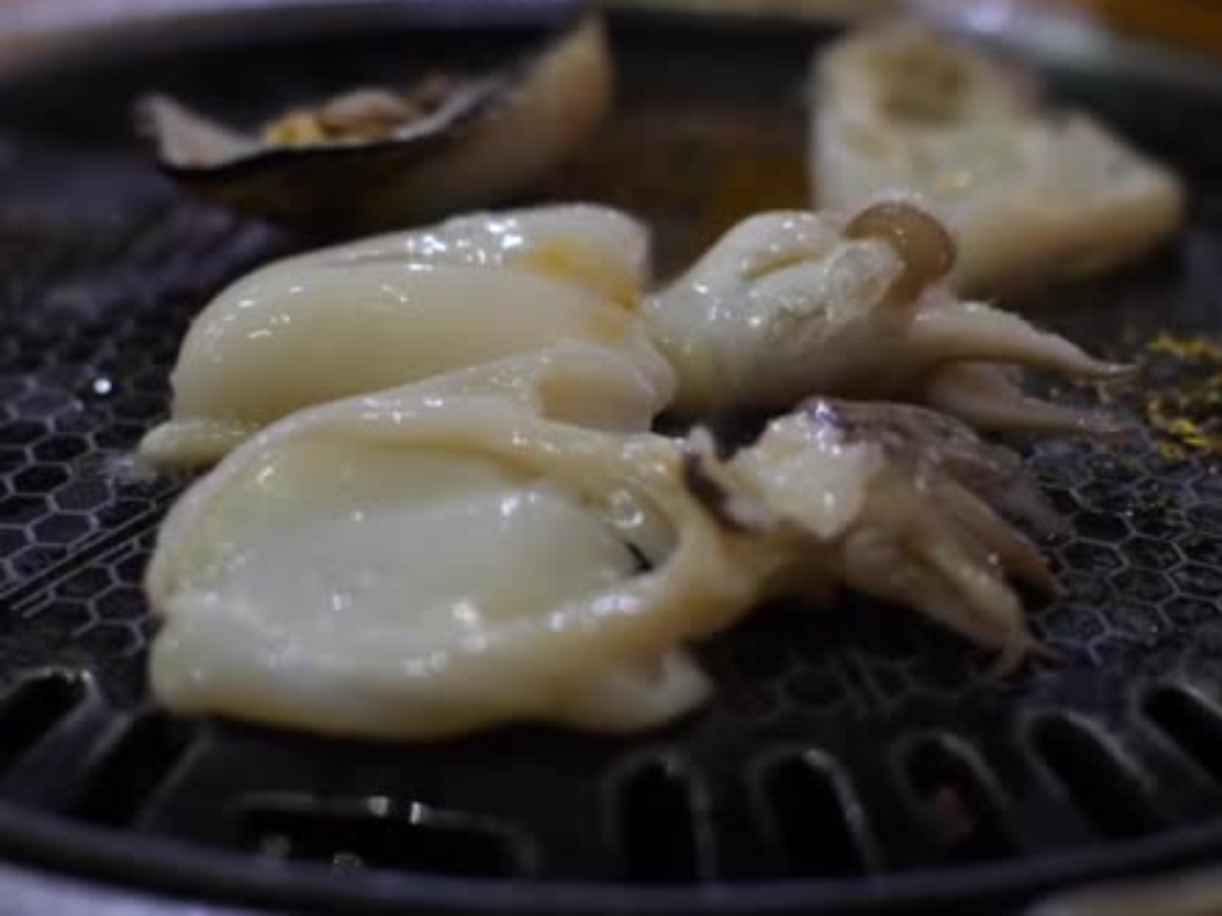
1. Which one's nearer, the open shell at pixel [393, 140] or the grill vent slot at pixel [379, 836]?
grill vent slot
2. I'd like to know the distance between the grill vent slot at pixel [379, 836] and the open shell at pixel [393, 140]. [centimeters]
15.1
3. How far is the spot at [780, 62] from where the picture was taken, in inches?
23.1
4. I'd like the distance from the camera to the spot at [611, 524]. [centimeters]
33.9
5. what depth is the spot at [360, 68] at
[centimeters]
58.7
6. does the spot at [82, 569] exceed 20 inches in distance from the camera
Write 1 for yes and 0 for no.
0
